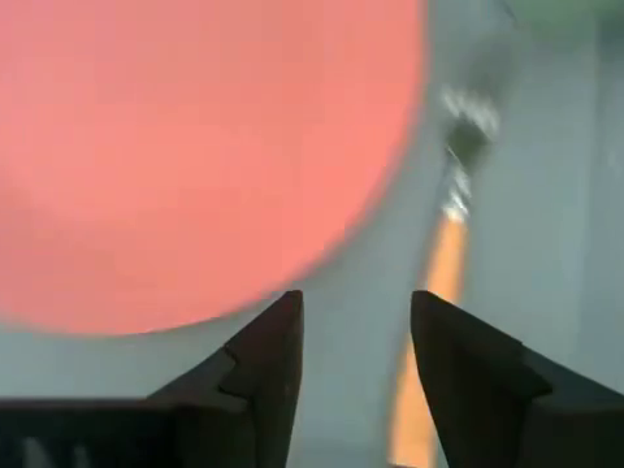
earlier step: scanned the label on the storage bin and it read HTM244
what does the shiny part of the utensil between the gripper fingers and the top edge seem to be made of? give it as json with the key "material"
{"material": "metal"}
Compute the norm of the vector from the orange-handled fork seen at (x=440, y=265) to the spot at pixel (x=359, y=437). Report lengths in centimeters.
8.3 cm
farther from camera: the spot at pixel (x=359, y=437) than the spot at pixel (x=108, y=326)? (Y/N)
Y
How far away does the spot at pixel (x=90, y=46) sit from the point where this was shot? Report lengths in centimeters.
17.3 cm
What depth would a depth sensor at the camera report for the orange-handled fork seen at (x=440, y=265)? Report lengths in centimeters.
18.4 cm
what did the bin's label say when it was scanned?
it read HTM244
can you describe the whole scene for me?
a blurry view looks down at a grey surface, with a large pinkish-red round plate-like object filling the upper left. to its right lies a fork with an orange handle and a metal head, and something pale green shows at the top right corner. two black gripper fingers reach in from the bottom.
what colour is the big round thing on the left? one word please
pink
